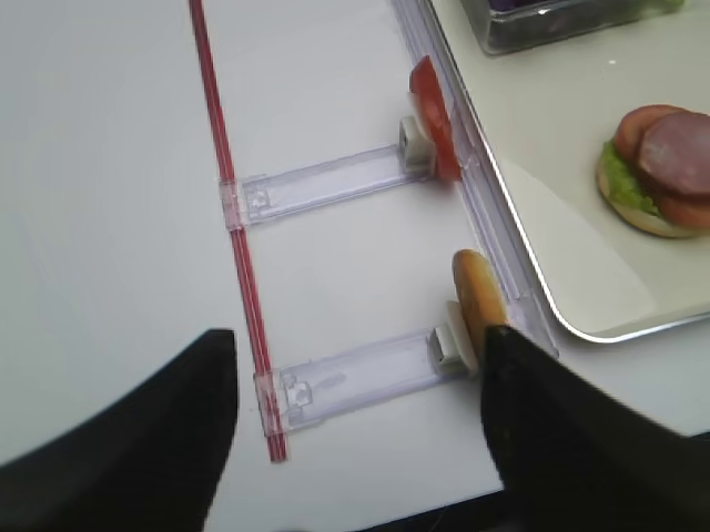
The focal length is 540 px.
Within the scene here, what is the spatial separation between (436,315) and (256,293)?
12.2 centimetres

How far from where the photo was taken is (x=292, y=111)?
1.383 feet

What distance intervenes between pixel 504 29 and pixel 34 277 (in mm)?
381

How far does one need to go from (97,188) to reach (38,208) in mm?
45

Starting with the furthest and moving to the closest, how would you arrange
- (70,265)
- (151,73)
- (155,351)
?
(151,73)
(70,265)
(155,351)

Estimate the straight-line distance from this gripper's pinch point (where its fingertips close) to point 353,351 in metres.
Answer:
0.235

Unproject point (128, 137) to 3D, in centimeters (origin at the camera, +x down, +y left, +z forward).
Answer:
(-8.0, 17.6, 42.3)

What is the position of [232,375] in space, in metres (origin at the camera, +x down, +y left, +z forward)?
(0.028, 0.026, 0.116)

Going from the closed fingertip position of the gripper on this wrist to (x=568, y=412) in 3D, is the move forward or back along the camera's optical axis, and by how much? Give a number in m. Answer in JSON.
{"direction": "back", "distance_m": 0.041}

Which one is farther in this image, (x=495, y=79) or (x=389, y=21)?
(x=389, y=21)

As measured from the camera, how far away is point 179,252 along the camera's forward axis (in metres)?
0.386

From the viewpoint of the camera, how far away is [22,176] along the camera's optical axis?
1.367 feet

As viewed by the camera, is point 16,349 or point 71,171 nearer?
point 16,349

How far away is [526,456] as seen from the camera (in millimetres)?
94

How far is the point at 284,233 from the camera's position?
1.265 ft

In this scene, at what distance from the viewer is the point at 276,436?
33.6cm

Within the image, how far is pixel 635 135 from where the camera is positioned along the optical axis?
361 mm

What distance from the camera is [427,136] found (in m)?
0.346

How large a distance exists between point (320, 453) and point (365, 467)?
29mm

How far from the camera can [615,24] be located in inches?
16.88

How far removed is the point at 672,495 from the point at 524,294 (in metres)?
0.306

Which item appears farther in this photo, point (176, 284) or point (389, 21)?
point (389, 21)

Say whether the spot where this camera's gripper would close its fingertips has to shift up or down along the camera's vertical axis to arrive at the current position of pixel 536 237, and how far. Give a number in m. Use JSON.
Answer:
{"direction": "up", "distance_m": 0.030}

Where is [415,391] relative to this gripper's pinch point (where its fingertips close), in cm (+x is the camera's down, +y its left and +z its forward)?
(6.7, -3.6, 22.0)

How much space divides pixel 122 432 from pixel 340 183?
1.077 ft

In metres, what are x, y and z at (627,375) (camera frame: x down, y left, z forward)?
(0.082, -0.166, 0.335)

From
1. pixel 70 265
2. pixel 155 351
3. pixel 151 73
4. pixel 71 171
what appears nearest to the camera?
pixel 155 351
